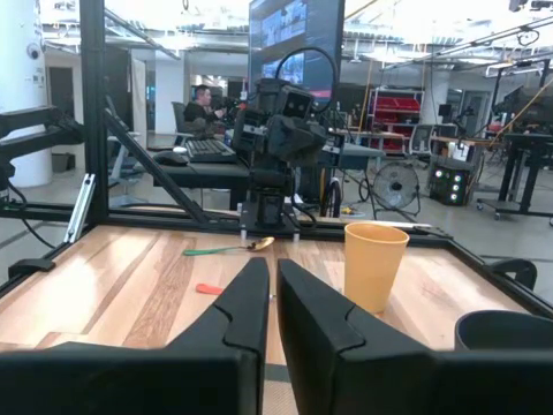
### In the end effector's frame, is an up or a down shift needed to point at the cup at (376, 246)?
Shift down.

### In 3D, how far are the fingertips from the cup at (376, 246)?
Distance is 391mm.

